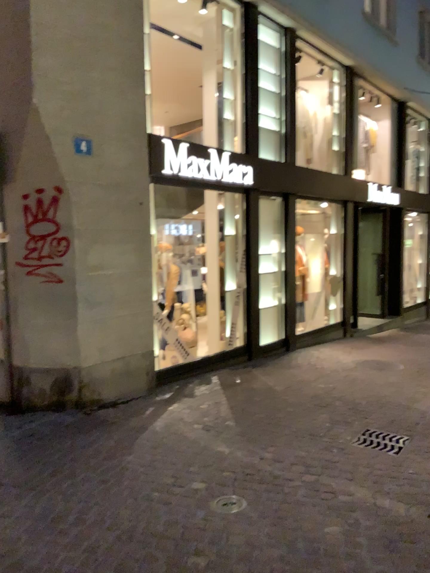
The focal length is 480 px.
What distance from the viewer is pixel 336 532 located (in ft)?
8.27

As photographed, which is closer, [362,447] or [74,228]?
[362,447]

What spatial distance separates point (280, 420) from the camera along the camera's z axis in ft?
14.1

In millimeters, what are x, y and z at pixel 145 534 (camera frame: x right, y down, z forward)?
(-357, 1327, 2484)

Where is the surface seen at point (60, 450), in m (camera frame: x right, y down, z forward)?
(-1.15, 1.27, 3.57)

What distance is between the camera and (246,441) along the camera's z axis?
3811 millimetres

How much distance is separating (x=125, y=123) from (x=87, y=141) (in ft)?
1.85

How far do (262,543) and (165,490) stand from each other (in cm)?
78

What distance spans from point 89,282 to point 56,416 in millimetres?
1277

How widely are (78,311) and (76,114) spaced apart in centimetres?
184

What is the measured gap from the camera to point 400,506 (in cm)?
281

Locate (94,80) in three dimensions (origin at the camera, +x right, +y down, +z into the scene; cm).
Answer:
(-115, -192, 458)

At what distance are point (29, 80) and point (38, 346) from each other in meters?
2.46

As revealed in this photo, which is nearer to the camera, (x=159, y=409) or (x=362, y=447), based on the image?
(x=362, y=447)

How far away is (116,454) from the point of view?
11.5 ft

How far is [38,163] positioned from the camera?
437 cm

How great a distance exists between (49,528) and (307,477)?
63.9 inches

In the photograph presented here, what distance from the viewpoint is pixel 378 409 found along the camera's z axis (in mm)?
4660

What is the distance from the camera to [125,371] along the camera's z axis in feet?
16.3

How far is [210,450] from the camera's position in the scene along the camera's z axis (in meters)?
3.62
